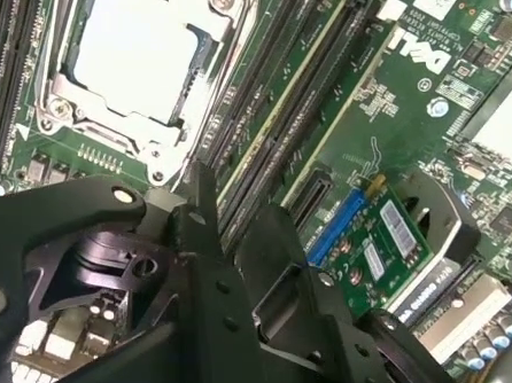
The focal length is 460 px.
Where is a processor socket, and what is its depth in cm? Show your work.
Location: (145, 49)
Endpoints: (46, 45), (230, 76)
Size in pixels = √((230 − 46)² + (76 − 45)²) = 187 px
Physical size ≈ 7.8 cm
Distance = focal length × physical size / size in pixels = 460 × 7.8 / 187 = 19.2 cm
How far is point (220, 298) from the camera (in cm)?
8.8
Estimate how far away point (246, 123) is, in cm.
19.7
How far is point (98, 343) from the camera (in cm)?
25.6
